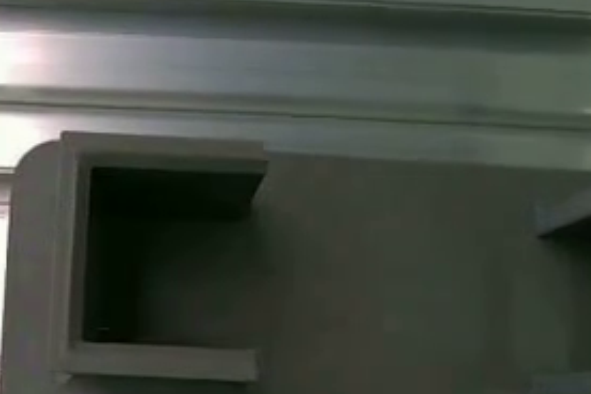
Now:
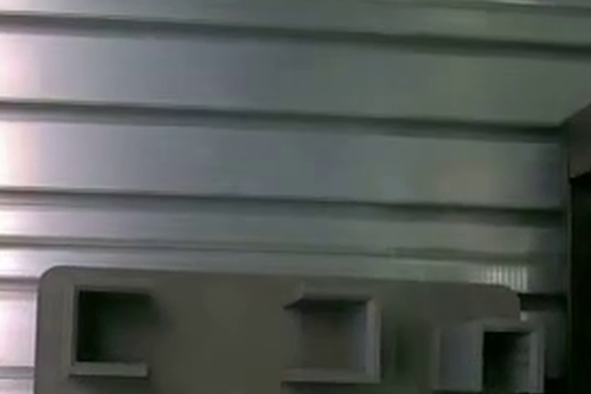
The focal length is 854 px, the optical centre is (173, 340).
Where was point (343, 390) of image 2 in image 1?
out of view
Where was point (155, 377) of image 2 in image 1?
[264, 386]
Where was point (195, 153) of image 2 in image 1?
out of view
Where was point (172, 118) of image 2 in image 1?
out of view
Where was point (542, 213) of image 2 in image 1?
out of view
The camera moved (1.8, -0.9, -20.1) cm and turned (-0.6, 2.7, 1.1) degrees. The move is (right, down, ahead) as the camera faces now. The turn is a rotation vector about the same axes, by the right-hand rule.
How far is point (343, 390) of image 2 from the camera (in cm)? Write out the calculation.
Same point in image 1: out of view, so can't triangulate
Depth by eye ≈ 37.9 cm
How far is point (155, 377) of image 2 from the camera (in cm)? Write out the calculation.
Same point in image 1: (264, 386)
Lens distortion: small
With the camera's turn undone = (264, 386) rotated by (0.6, -2.7, -1.1) degrees = (224, 376)
Shift in x = 224 - 155 = 69 px
Pixels from centre = 224 - 173 = 51 px
Depth = (focal length × move right - pixels from centre × move ahead) / shift = (854 × 1.8 - 51 × (-20.1)) / 69 = (1537.2 - (-1025.1)) / 69 = 2562.3 / 69 = 37.1 cm
